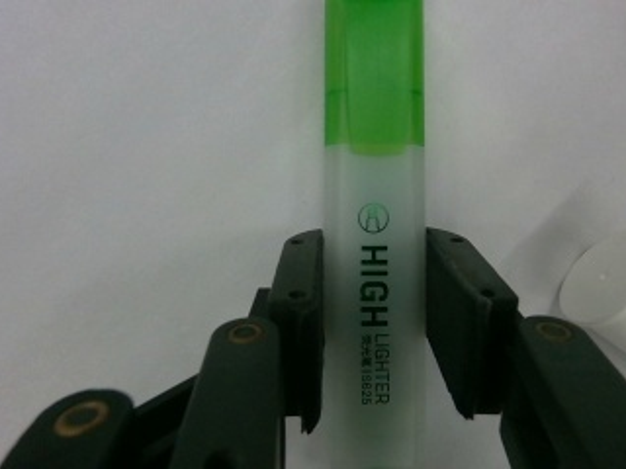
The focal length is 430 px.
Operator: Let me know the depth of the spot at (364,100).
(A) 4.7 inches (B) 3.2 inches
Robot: (B) 3.2 inches
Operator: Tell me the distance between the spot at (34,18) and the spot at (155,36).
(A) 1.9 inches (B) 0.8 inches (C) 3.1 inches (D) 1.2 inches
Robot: (D) 1.2 inches
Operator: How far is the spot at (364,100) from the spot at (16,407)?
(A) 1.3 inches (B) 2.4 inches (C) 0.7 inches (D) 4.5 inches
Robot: (D) 4.5 inches
